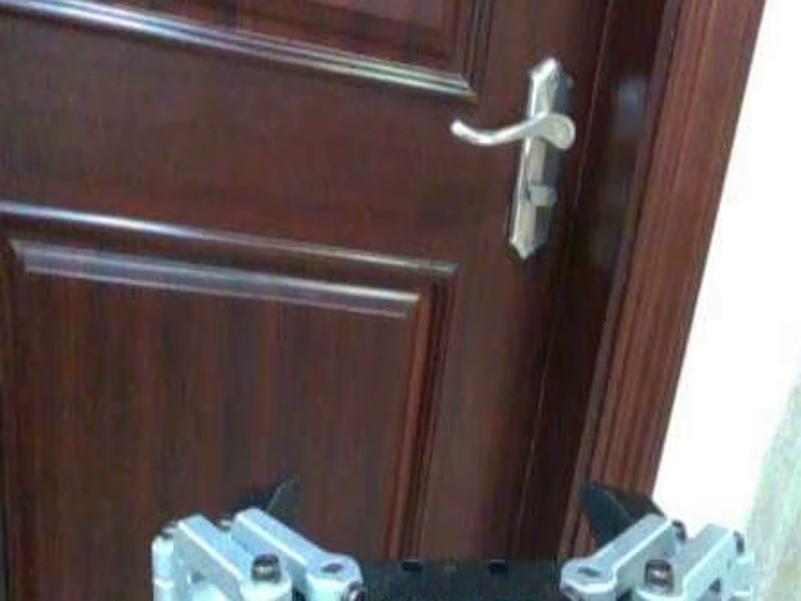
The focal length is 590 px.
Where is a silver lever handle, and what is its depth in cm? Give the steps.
Pixel: (554, 129)
Opposite edges: (451, 130), (574, 130)
Size in pixels = 574 - 451 = 123 px
Actual size: about 11.8 cm
Depth = focal length * actual size / size in pixels = 590 * 11.8 / 123 = 56.6 cm
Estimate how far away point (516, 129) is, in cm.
56.3
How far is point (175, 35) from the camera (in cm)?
53.5
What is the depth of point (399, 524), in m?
0.693
